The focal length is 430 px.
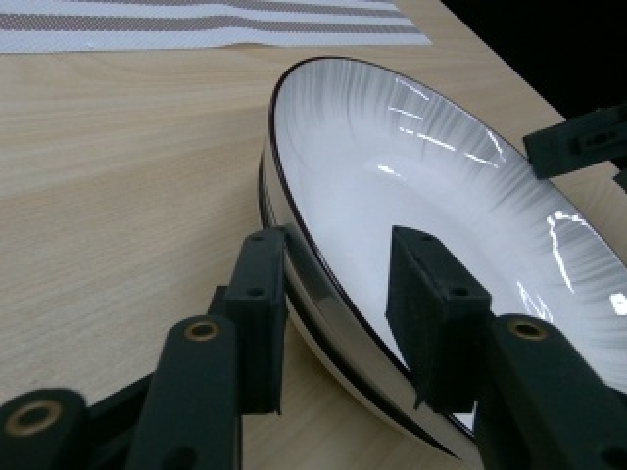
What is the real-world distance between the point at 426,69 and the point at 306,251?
0.993 feet

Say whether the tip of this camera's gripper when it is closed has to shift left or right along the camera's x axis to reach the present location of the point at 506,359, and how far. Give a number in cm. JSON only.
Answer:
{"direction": "right", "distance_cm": 2.0}

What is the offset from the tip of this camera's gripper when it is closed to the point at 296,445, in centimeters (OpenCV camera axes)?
(-1.3, 5.9, 2.0)

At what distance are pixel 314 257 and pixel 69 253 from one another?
88 millimetres

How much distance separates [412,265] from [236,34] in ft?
0.712

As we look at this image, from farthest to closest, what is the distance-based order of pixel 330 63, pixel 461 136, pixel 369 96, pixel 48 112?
pixel 461 136, pixel 369 96, pixel 330 63, pixel 48 112

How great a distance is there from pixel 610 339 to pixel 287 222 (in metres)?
0.171

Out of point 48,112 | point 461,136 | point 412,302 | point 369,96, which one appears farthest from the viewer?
point 461,136

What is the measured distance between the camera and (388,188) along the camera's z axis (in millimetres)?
213

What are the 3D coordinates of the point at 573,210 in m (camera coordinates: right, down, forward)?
(0.137, -0.013, 0.227)

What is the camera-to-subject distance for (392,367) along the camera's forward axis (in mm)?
88

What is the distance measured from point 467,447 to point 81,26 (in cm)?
22.6

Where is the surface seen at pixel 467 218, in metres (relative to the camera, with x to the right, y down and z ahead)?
(0.083, -0.009, 0.230)

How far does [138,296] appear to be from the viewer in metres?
0.137

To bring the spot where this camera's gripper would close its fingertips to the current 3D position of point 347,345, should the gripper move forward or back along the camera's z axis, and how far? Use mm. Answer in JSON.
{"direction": "back", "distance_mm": 18}

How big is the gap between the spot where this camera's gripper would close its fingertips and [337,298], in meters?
0.023

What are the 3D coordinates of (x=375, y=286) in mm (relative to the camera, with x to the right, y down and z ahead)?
(25, 22, 177)

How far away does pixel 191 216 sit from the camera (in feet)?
0.539

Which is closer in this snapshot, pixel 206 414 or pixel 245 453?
pixel 206 414

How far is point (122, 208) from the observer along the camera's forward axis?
0.153 meters

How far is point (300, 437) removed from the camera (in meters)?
0.136

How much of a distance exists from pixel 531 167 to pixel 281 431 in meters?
0.188

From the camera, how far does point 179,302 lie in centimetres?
14.3

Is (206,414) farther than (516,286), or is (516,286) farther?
(516,286)

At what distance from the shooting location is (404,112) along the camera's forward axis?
0.222 meters

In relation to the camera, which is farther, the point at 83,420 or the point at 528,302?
the point at 528,302

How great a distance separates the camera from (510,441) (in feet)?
0.208
